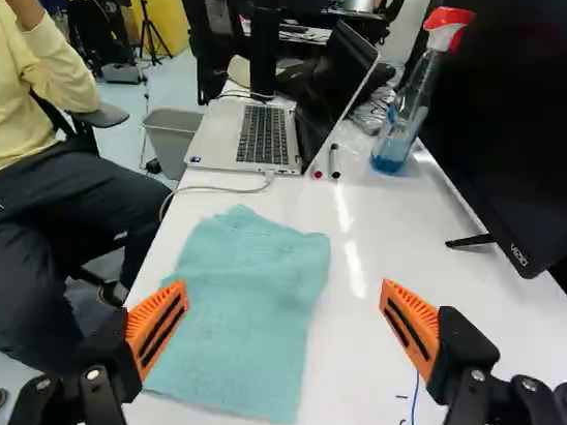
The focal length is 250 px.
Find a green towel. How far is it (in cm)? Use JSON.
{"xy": [239, 304], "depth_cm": 26.2}
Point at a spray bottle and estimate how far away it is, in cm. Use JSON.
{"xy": [401, 122], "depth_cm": 45.6}
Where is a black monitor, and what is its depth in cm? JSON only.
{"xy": [528, 119], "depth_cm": 31.2}
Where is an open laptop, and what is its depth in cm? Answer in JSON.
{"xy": [262, 133], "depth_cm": 55.8}
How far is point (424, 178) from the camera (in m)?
0.527
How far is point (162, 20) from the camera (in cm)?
313.0
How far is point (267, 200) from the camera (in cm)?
42.5
